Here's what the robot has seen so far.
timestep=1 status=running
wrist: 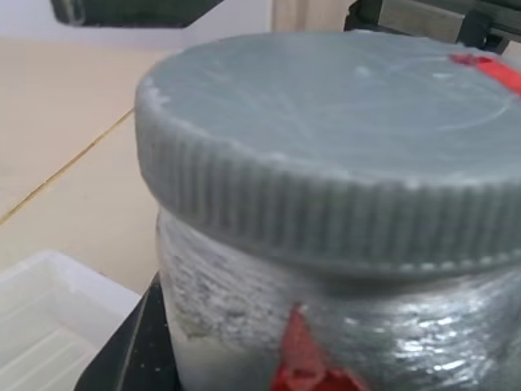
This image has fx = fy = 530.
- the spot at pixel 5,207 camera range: 35.6 cm
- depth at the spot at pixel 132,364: 6.4 cm
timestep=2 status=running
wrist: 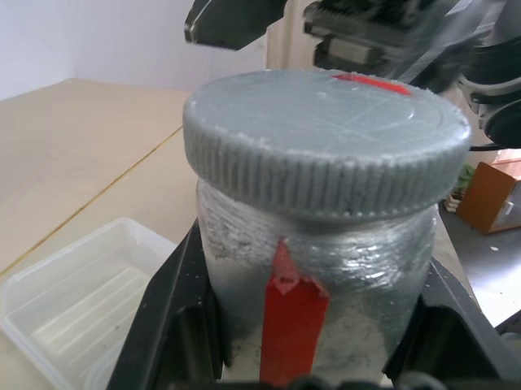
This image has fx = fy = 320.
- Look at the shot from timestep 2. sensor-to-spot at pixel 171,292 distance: 6.2 cm
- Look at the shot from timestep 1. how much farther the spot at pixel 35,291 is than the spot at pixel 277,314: 21.5 cm
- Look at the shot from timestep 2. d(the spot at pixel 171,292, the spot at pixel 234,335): 1.5 cm
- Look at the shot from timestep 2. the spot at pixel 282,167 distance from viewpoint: 5.0 cm
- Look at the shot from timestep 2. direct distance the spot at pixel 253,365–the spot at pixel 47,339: 19.2 cm
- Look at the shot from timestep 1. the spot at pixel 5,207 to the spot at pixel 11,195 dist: 1.6 cm
